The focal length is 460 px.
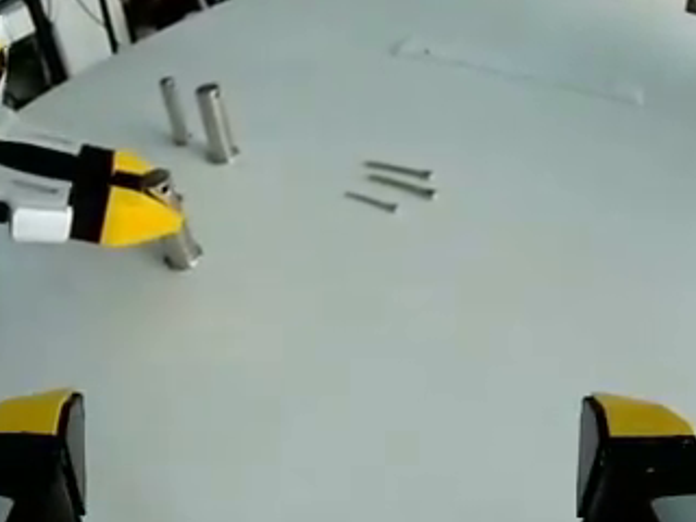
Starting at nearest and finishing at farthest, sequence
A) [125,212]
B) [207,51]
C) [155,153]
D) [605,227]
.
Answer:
[125,212], [605,227], [155,153], [207,51]

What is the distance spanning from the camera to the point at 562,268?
0.259 m

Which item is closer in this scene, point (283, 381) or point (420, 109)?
point (283, 381)

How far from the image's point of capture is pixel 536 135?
0.363 m

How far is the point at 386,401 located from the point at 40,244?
0.916ft

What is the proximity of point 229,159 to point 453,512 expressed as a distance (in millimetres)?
302

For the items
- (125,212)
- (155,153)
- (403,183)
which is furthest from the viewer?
(155,153)

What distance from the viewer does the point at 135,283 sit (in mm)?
270

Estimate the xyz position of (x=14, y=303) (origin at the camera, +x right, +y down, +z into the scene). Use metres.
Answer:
(-0.227, 0.037, 0.258)

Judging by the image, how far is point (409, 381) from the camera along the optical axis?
0.713ft

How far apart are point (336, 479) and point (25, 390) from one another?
0.590 ft

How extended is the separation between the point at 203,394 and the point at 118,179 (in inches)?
5.08

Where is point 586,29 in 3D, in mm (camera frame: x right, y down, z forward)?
(375, -337, 577)

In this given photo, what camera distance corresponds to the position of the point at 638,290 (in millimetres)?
241

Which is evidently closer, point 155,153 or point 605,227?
point 605,227

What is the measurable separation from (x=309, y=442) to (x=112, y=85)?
1.742ft

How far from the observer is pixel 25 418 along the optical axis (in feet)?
0.209

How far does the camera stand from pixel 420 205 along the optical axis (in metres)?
0.309

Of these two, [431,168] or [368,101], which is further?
[368,101]

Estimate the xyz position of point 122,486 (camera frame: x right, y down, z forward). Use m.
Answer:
(-0.100, 0.109, 0.179)

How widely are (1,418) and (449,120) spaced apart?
15.40 inches

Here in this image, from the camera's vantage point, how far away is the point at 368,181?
0.331 m

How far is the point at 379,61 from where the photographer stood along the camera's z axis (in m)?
0.492
